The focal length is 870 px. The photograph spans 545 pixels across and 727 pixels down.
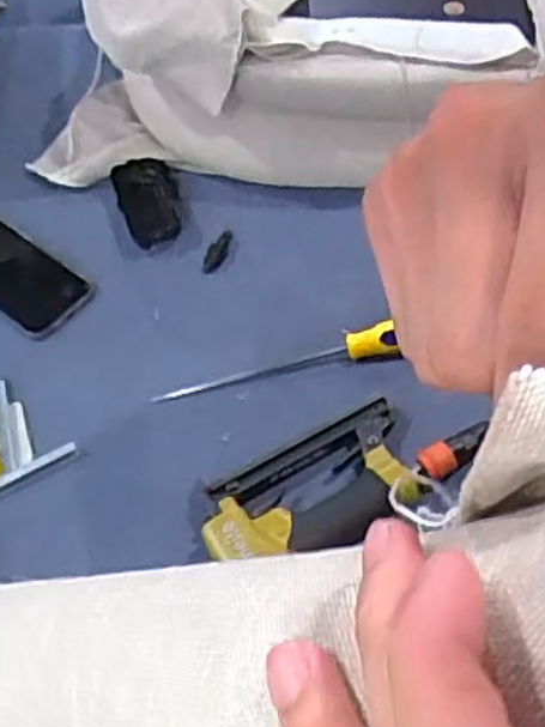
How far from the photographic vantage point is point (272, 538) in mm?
689

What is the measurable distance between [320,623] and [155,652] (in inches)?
2.17

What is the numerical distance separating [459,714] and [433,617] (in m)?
0.02

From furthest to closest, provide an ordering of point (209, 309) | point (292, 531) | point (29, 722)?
point (209, 309) > point (292, 531) > point (29, 722)

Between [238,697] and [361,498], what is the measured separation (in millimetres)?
531

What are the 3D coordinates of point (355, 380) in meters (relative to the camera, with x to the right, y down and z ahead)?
(0.076, 0.016, 0.785)

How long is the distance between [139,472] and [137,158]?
0.36 meters

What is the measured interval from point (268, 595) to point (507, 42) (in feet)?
2.33

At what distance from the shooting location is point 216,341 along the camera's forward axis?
82.4 centimetres

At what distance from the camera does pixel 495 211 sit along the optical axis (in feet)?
0.57

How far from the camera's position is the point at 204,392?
0.80 metres

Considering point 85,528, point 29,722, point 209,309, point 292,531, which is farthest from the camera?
point 209,309

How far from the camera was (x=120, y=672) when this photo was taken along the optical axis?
0.721 feet

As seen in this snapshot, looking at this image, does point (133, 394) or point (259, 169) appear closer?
point (133, 394)

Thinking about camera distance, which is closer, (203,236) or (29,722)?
(29,722)

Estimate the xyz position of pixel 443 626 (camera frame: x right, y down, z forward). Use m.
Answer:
(0.025, 0.039, 0.124)

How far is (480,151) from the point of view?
0.18m

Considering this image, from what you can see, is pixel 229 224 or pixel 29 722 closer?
pixel 29 722

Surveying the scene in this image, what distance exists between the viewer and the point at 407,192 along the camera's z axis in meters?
0.20

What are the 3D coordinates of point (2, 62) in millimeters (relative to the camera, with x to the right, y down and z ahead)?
(-324, -364, 1133)

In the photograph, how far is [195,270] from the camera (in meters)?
0.89

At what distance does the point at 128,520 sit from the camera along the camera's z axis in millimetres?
772

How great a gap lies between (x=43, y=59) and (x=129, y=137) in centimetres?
21.6
